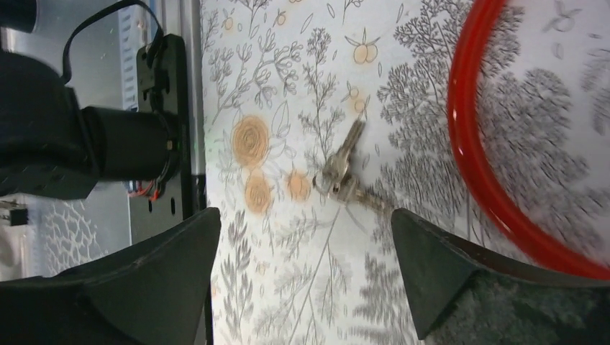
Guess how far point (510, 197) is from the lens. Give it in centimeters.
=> about 14.3 cm
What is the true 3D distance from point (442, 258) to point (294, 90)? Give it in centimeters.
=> about 15.2 cm
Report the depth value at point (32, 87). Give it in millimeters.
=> about 193 mm
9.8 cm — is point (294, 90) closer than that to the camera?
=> no
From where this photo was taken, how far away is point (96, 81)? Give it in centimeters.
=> about 37.8 cm
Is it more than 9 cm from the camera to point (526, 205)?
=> yes
